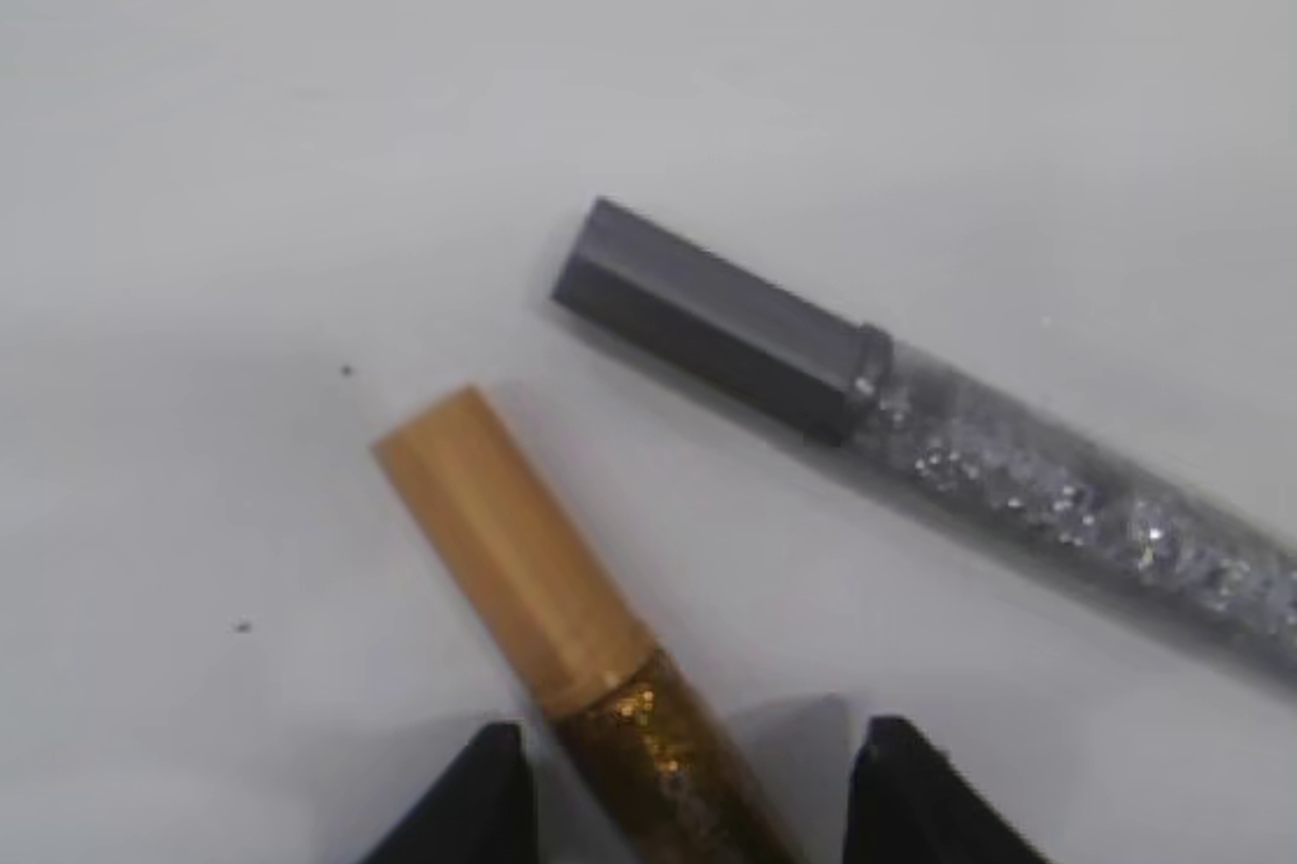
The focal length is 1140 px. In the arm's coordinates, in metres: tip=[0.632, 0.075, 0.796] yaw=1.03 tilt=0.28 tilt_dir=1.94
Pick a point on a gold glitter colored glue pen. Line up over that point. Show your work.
Gold glitter colored glue pen: at (620, 723)
Spot straight below the gripper: (685, 754)
Offset right in the picture ≈ -0.008 m
Offset up in the picture ≈ 0.008 m
Picture right, in the arm's axes = (cos(yaw), sin(yaw)) = (cos(1.03), sin(1.03)) = (0.515, 0.857)
Picture up, in the arm's axes = (-sin(yaw), cos(yaw)) = (-0.857, 0.515)
Move = offset right × picture right + offset up × picture up = -0.008 × (0.515, 0.857) + 0.008 × (-0.857, 0.515) = (-0.011, -0.003) m
New position = tip + move = (0.632, 0.075) + (-0.011, -0.003) = (0.621, 0.072) m
Distance to move = √((-0.011)² + (-0.003)²) = 0.011 m
Lined up before the move (within 0.02 m)? 0.011 < 0.02, so yes
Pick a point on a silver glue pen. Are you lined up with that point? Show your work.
Silver glue pen: at (1042, 501)
Spot straight below the gripper: (685, 754)
Offset right in the picture ≈ 0.037 m
Offset up in the picture ≈ 0.027 m
Picture right, in the arm's axes = (cos(yaw), sin(yaw)) = (cos(1.03), sin(1.03)) = (0.515, 0.857)
Picture up, in the arm's axes = (-sin(yaw), cos(yaw)) = (-0.857, 0.515)
Move = offset right × picture right + offset up × picture up = 0.037 × (0.515, 0.857) + 0.027 × (-0.857, 0.515) = (-0.004, 0.046) m
New position = tip + move = (0.632, 0.075) + (-0.004, 0.046) = (0.628, 0.121) m
Distance to move = √((-0.004)² + 0.046²) = 0.046 m
Lined up (within 0.02 m)? 0.046 ≥ 0.02, so no
